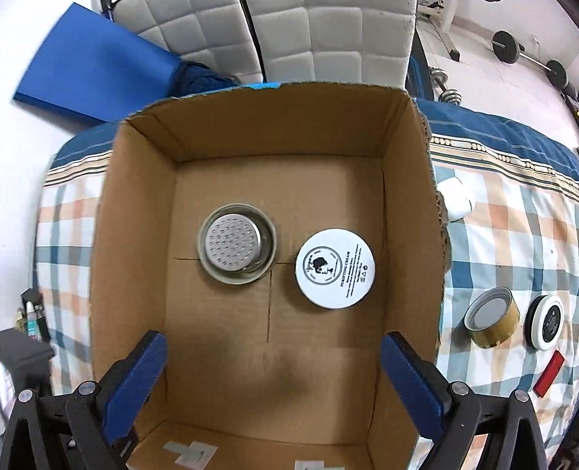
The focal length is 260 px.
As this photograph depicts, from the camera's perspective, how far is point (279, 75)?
61.9 centimetres

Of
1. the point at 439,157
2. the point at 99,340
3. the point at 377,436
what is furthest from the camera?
the point at 439,157

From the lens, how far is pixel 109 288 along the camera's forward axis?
0.180 metres

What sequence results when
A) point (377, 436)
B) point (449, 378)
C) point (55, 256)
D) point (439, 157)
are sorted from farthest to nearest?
point (55, 256), point (439, 157), point (449, 378), point (377, 436)

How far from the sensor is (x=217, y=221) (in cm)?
21.2

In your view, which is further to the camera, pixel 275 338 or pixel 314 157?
pixel 314 157

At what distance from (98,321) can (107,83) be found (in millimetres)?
622

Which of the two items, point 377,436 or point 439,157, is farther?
point 439,157

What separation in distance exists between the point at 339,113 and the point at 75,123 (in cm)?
68.0

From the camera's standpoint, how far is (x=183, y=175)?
11.44 inches

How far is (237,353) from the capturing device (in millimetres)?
248

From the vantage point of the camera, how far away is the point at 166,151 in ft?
0.864

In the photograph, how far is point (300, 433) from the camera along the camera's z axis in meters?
0.221

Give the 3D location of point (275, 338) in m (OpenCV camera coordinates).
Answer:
(-0.013, 0.106, 0.249)

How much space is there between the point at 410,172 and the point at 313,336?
181mm

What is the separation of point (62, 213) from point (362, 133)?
46.8cm

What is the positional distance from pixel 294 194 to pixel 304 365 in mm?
180

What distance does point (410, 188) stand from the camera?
19.1 cm

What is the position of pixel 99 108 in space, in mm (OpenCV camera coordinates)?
(-456, -331, 445)

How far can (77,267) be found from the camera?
0.951ft

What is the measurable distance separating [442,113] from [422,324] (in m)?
0.272

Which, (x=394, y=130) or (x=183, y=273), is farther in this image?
(x=183, y=273)

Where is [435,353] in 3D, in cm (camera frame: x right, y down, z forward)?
(9.2, 7.0, 12.7)
